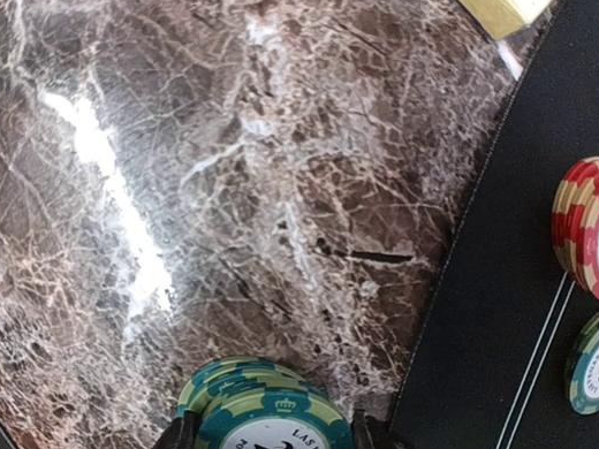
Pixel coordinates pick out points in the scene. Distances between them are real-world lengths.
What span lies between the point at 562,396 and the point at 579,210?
0.07m

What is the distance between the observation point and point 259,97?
95 mm

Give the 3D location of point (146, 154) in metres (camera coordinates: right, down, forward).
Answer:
(-0.039, -0.018, 0.094)

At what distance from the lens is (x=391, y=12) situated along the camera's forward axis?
0.310 ft

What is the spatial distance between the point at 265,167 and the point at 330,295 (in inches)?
1.47

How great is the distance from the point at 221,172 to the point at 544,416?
140mm

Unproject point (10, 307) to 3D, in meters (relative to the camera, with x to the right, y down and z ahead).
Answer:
(-0.088, 0.025, 0.096)

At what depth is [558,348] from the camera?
4.39 inches

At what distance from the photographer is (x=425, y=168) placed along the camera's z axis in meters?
0.10

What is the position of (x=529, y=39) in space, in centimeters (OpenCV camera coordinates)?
(7.1, -5.7, 9.8)

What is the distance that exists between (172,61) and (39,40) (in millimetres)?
42

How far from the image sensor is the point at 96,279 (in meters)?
0.10

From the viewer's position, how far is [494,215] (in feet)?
0.34

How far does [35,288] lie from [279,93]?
8.9 cm

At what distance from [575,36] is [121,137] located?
0.14 metres

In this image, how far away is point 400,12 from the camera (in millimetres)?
95

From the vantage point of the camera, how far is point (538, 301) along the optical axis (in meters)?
0.11

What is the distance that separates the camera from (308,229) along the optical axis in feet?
0.33
